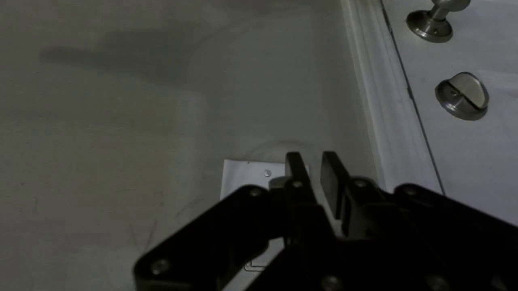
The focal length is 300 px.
The actual distance between the deadbolt near [461, 92] and the door knob near [429, 24] is close to 0.133 m.
Edge to edge, the deadbolt near [461, 92] spans 0.060 m.
